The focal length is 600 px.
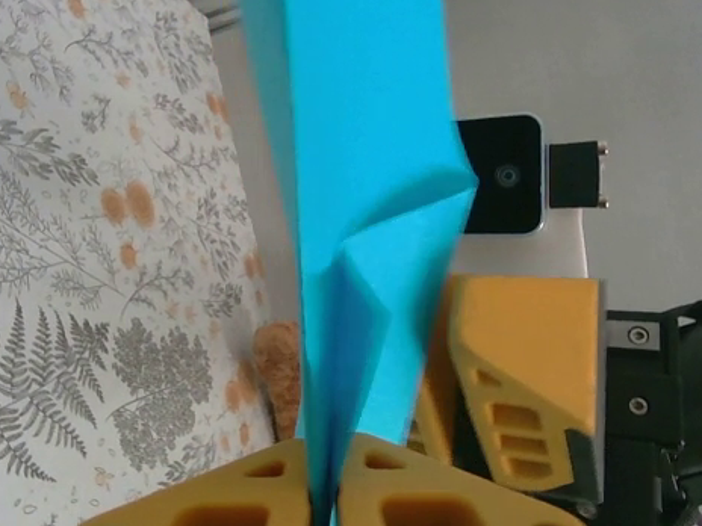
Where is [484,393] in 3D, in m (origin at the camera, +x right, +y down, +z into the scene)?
(0.028, 0.027, 0.126)

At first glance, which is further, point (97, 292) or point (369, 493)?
point (97, 292)

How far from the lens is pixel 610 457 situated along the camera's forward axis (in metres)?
0.17

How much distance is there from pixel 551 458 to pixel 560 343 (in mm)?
30

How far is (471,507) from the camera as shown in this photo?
0.228 feet

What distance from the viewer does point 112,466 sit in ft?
1.21

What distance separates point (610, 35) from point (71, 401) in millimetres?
704

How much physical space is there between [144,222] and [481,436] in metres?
0.40

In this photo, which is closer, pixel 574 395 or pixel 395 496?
pixel 395 496

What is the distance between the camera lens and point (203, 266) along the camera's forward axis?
22.29 inches

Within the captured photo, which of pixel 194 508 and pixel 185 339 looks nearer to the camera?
pixel 194 508

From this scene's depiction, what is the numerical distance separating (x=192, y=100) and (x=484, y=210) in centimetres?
51.0

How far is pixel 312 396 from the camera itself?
0.08 meters

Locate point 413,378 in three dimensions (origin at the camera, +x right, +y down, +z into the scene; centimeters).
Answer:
(1.3, 2.5, 13.0)

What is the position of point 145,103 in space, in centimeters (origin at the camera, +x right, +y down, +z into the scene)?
(-18.7, -14.6, 52.7)

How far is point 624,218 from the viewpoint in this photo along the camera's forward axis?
2.355ft

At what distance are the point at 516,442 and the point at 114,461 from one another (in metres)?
0.31

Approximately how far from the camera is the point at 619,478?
0.557 feet

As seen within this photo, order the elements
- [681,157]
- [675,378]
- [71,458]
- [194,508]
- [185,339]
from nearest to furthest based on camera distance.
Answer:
[194,508], [675,378], [71,458], [185,339], [681,157]

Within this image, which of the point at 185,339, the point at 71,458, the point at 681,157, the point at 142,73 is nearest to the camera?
the point at 71,458

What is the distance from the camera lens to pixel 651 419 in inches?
6.93

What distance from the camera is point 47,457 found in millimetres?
317

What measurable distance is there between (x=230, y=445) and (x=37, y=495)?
0.787ft
